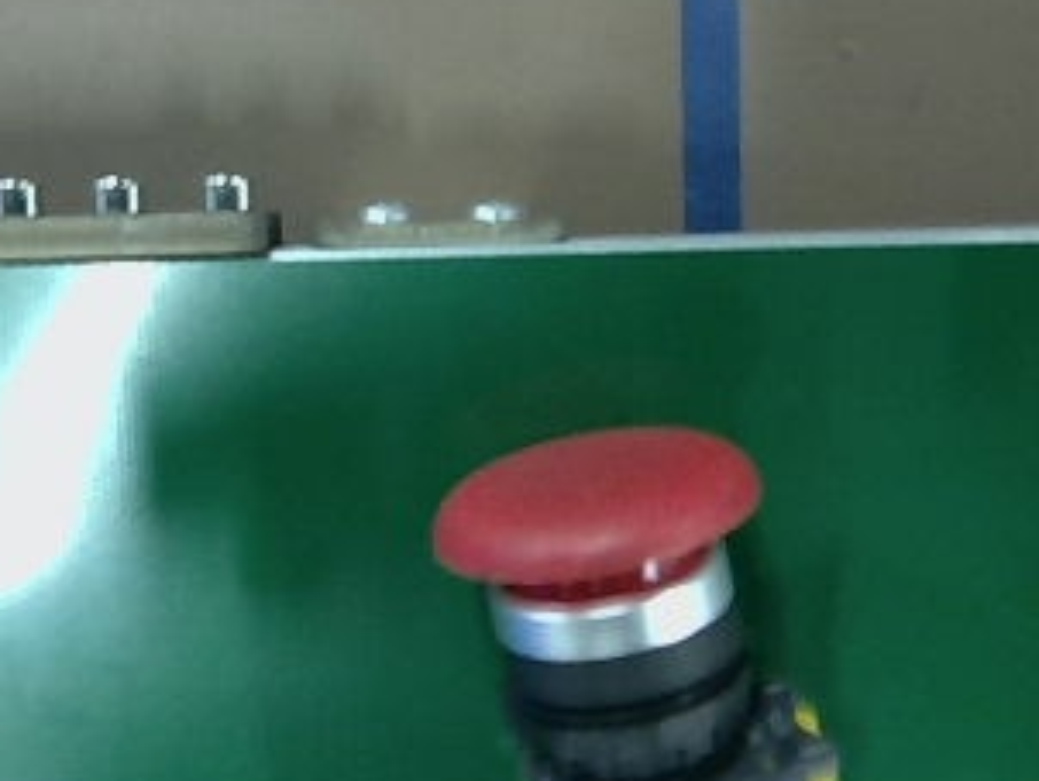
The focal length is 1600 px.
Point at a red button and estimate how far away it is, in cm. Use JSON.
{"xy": [596, 514], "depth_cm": 20.3}
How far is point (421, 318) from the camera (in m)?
0.211
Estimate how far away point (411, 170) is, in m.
0.278
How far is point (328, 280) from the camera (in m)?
0.210
